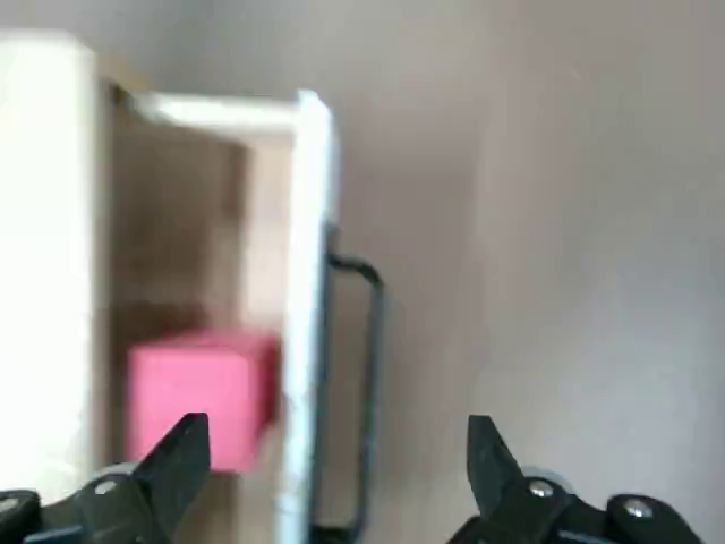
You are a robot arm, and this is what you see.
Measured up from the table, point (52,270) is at 20.7cm.
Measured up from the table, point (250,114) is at 15.6cm.
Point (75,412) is 20.7cm above the table.
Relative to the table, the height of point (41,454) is 20.8cm.
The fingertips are 24.5cm off the table.
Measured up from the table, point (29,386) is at 20.8cm.
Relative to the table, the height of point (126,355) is 15.8cm.
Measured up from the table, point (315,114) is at 16.0cm.
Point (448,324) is 0.0cm above the table.
